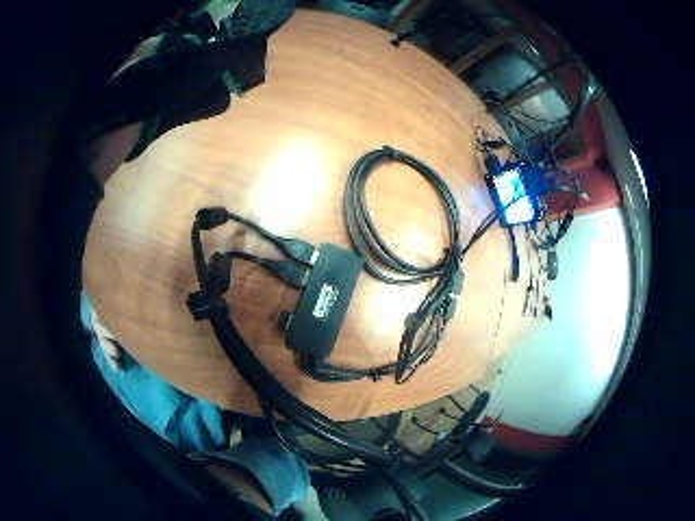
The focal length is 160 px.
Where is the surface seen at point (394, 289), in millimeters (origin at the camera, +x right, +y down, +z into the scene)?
(45, 42, 172)

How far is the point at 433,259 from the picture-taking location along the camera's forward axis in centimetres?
19.6

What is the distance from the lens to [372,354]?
15.7 cm

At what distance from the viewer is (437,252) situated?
0.200 m

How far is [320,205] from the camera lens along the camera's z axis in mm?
148

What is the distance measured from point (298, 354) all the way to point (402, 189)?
0.210 m

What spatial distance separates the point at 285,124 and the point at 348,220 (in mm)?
130

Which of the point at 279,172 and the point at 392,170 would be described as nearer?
the point at 279,172

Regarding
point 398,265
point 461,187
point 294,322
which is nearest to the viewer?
point 294,322

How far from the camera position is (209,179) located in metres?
0.110

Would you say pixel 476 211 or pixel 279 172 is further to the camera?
pixel 476 211

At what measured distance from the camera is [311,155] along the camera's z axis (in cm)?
14.9

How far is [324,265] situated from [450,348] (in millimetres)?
237

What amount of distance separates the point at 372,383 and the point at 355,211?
0.188 m

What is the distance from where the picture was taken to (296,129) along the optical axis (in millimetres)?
145

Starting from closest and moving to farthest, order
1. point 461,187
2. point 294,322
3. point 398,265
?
point 294,322
point 398,265
point 461,187

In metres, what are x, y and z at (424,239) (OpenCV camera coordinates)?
(0.089, -0.014, 0.193)

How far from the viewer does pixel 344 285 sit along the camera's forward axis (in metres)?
0.136

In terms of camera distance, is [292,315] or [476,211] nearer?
[292,315]

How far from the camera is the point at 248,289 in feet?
0.391

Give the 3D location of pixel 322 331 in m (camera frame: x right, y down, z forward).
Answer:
(-0.025, 0.066, 0.125)

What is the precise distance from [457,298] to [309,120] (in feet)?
0.944

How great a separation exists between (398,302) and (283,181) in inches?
6.71
